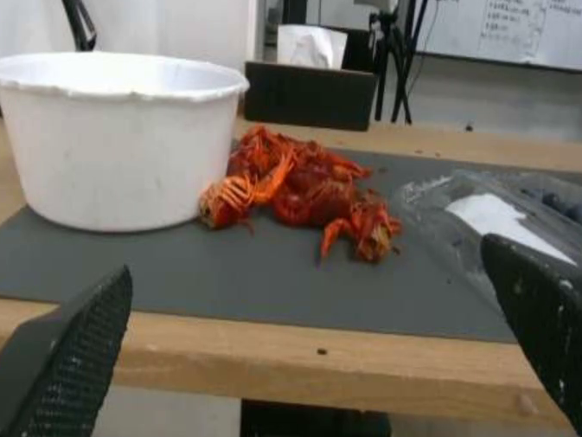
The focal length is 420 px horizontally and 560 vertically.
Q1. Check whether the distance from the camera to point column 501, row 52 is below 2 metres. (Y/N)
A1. N

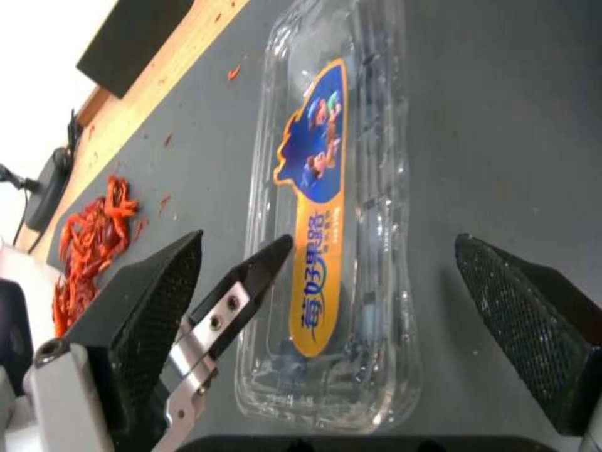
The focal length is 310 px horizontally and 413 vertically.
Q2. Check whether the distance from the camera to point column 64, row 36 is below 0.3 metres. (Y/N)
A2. N

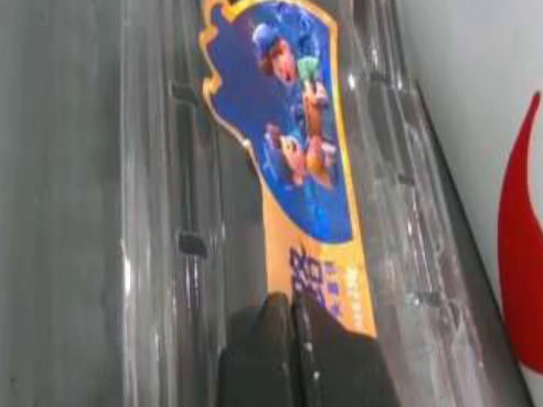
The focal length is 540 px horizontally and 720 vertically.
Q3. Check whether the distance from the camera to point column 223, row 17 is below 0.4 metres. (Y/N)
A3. Y

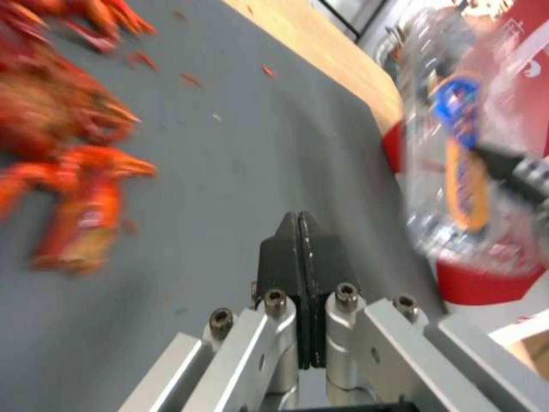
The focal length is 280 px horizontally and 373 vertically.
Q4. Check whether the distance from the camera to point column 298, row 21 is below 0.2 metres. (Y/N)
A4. N

